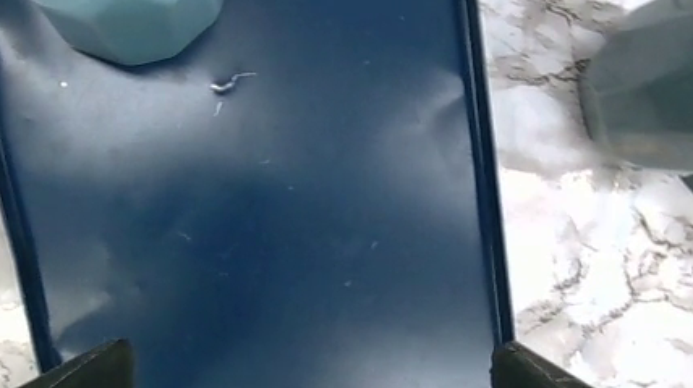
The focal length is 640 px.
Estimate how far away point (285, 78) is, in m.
0.280
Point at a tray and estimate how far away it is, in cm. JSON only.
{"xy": [289, 235], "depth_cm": 29.2}
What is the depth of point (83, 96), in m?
0.265
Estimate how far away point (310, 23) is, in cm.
27.8
